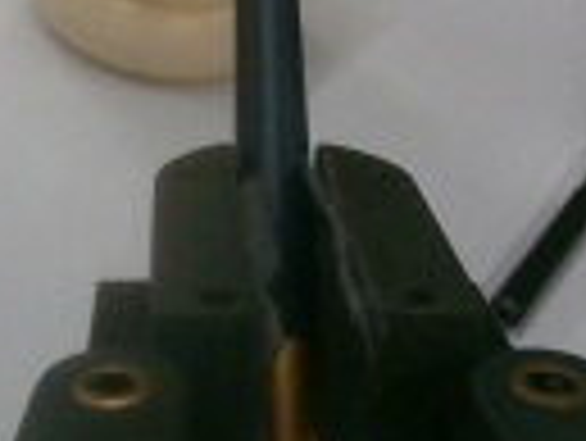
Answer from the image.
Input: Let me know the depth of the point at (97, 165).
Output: 31.4 centimeters
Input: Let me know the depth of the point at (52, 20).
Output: 34.4 centimeters
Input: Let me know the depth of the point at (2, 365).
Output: 25.1 centimeters
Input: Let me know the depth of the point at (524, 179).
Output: 36.2 centimeters
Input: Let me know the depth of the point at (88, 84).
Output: 34.3 centimeters
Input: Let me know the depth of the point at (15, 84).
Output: 33.3 centimeters
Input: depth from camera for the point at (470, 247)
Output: 32.8 centimeters
